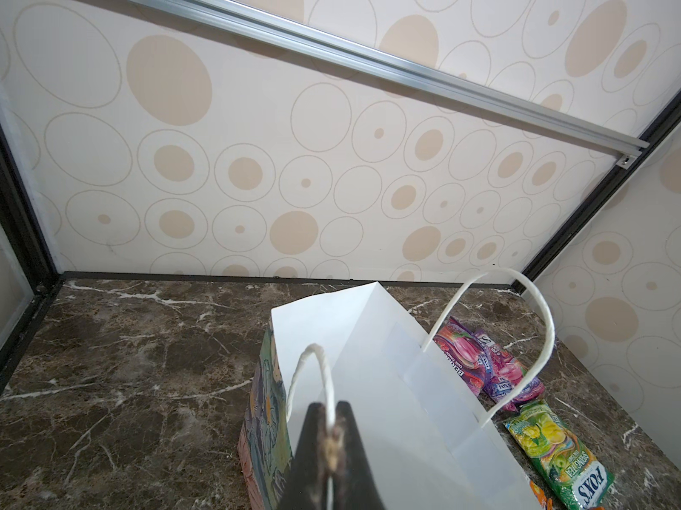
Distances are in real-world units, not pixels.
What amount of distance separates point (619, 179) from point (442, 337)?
604mm

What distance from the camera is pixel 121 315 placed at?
0.454 m

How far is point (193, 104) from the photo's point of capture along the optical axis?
16.10 inches

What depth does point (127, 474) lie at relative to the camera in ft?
1.046

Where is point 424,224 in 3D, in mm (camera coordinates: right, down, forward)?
(203, -69, 701)

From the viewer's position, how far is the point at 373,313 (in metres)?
0.260

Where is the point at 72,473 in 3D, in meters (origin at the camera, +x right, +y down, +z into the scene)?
(-0.303, 0.231, 0.305)

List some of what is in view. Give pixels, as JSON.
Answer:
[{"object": "bag", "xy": [387, 397]}]

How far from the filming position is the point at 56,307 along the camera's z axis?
16.88 inches

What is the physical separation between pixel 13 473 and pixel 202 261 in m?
0.361

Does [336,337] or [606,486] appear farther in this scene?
[606,486]

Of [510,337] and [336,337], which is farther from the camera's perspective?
[510,337]

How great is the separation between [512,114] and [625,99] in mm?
301

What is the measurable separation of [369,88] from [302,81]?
11.1cm

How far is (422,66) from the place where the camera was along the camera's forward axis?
1.437ft

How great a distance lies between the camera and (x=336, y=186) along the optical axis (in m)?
0.568

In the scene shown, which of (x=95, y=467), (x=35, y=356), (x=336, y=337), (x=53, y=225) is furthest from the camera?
(x=53, y=225)

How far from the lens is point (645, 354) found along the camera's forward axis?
0.694m
